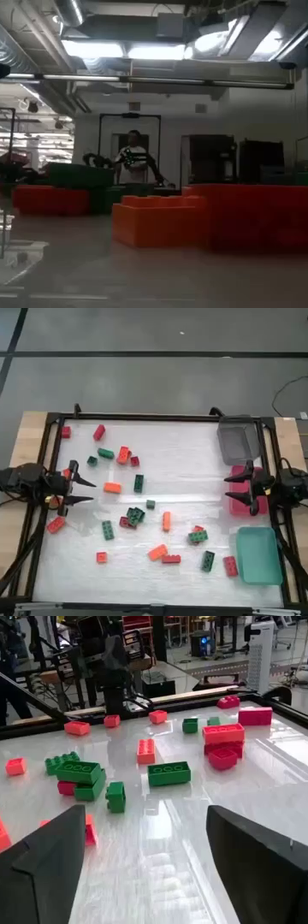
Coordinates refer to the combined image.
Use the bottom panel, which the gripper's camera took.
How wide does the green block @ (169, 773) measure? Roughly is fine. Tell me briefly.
A gripper closing on the green block @ (169, 773) needs an opening of about 0.03 metres.
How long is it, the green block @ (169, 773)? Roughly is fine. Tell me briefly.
Measured end to end, the green block @ (169, 773) is approximately 0.06 metres.
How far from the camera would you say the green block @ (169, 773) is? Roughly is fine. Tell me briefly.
In camera coordinates, the green block @ (169, 773) has a depth of 0.43 metres.
